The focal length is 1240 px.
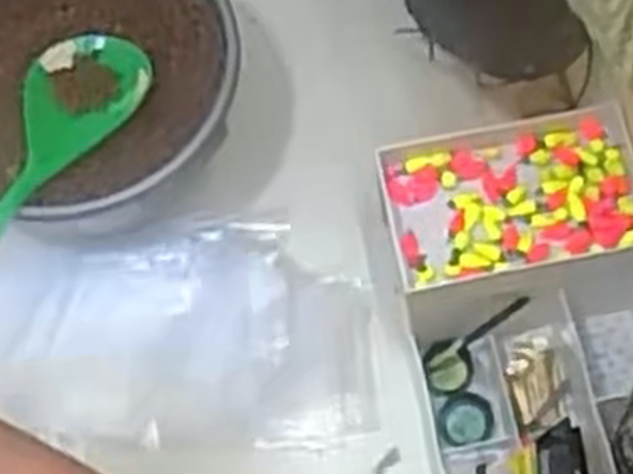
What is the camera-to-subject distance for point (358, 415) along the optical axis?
2.396 ft

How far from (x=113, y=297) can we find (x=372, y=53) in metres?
0.262

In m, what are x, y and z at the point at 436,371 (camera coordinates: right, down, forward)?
(0.071, 0.081, 0.735)

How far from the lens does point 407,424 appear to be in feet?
2.381

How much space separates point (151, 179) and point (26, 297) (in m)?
0.112

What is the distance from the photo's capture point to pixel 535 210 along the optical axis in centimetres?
68.9

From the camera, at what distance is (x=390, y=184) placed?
0.695m

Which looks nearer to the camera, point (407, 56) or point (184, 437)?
point (184, 437)

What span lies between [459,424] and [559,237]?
0.129 meters

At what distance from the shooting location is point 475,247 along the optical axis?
26.67 inches

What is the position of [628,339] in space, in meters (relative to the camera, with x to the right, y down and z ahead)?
(0.191, 0.063, 0.744)

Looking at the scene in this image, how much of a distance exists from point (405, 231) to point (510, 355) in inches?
4.43

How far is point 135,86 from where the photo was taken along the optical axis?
2.458 ft

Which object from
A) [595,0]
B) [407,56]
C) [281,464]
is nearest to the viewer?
[595,0]

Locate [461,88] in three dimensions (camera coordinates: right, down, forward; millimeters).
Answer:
(103, -105, 878)

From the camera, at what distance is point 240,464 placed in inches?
28.49

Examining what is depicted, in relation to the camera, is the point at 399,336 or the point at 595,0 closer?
the point at 595,0

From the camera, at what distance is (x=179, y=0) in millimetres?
773

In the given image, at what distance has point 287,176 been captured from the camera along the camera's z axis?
931 mm

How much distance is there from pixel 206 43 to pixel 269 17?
11.2 cm

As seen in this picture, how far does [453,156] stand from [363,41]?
0.664ft

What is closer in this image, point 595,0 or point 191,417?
point 595,0

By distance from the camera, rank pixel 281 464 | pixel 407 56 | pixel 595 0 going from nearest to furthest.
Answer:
pixel 595 0 → pixel 281 464 → pixel 407 56
